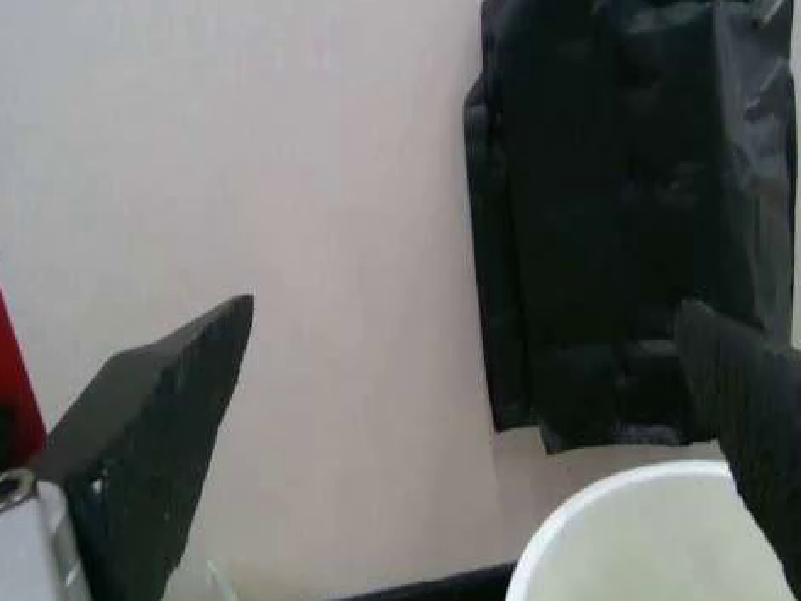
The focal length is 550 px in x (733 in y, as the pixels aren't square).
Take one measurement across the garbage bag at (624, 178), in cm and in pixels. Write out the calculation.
True size ≈ 30.4 cm
Opposite edges: (468, 178), (795, 178)
Size in the image = 795 - 468 = 327 px
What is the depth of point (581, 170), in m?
0.471
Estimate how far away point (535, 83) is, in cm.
46.1
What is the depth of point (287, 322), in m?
0.539
